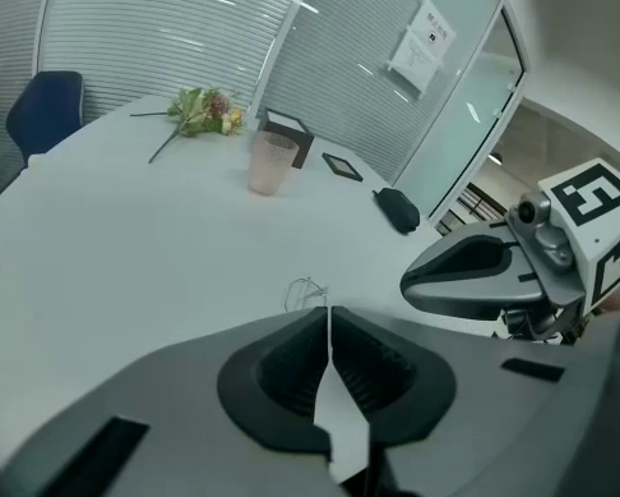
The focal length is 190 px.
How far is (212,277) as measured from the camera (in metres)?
0.195

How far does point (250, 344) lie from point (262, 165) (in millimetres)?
281

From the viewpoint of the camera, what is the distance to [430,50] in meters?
0.585

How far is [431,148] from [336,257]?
58.01 inches

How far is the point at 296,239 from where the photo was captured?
28.8 centimetres

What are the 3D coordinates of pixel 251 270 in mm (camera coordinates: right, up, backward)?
(-67, -26, -222)

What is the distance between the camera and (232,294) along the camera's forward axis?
0.193 m

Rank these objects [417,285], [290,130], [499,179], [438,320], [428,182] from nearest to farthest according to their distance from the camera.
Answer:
[417,285] → [438,320] → [290,130] → [428,182] → [499,179]

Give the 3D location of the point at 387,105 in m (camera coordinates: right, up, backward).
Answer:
(0.423, 0.786, -0.832)

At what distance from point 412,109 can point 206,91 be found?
44.24 inches

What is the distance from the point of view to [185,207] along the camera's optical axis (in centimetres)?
24.2

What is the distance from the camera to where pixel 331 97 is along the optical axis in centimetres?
74.6

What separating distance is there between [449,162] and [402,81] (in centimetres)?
102.6

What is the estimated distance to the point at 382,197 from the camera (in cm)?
50.0

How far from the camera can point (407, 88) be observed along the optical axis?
2.531 ft

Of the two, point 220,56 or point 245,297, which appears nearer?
point 245,297

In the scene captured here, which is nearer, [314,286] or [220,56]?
[314,286]

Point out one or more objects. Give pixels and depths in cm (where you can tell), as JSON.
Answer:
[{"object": "paper notice", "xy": [417, 45], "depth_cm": 56.1}, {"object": "glass wall", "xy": [348, 64]}]
